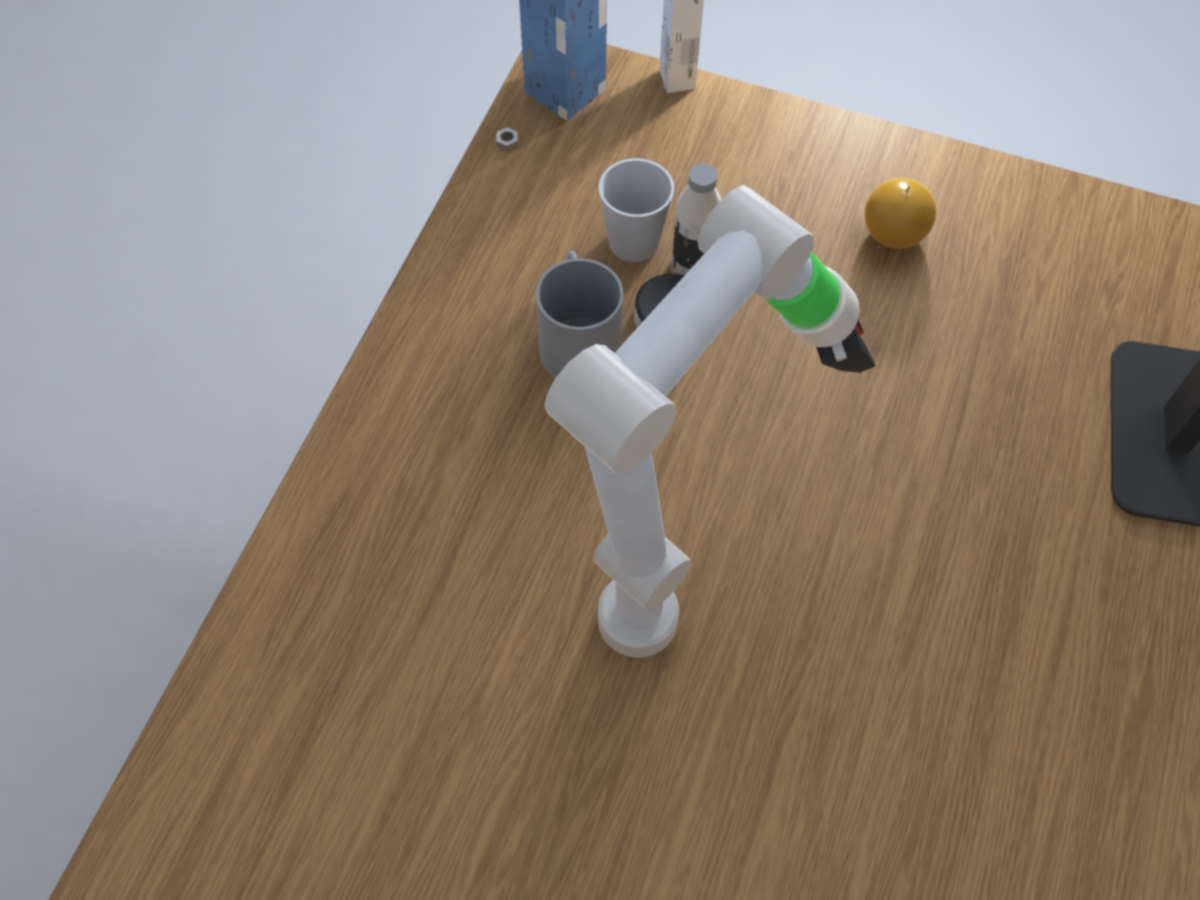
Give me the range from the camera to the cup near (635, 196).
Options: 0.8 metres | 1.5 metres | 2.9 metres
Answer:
1.5 metres
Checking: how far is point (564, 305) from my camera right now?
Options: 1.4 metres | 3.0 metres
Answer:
1.4 metres
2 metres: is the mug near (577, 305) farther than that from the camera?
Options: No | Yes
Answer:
No
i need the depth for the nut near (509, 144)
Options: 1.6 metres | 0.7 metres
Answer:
1.6 metres
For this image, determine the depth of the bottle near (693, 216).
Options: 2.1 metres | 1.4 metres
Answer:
1.4 metres
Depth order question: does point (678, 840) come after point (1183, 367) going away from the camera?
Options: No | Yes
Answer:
No
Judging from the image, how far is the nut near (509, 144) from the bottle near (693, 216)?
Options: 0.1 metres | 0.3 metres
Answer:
0.3 metres
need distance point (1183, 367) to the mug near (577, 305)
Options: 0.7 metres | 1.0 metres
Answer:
0.7 metres
